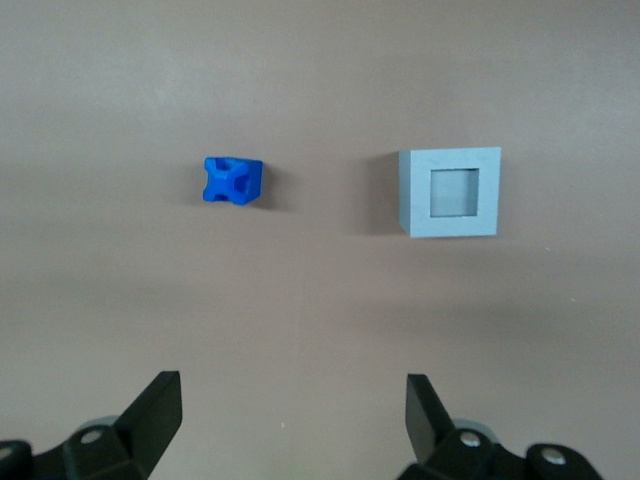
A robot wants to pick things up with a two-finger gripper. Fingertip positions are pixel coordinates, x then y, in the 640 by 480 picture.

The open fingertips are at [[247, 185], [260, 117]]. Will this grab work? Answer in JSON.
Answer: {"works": false, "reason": "finger_hits_object"}

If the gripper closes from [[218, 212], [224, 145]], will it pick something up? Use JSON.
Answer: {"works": true}

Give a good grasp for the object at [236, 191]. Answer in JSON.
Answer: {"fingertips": [[205, 144], [252, 215]]}

